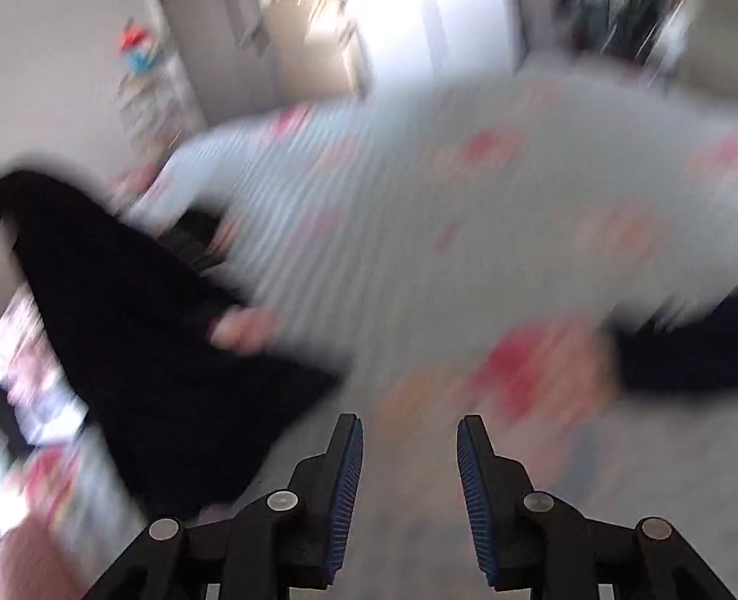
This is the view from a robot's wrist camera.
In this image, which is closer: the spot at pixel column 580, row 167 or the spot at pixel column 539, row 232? the spot at pixel column 539, row 232
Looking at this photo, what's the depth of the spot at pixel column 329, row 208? 28.3 inches
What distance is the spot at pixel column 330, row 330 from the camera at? 17.7 inches
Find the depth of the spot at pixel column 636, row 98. 28.1 inches
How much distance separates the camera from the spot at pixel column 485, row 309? 16.2 inches
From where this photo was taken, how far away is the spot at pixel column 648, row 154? 21.6 inches
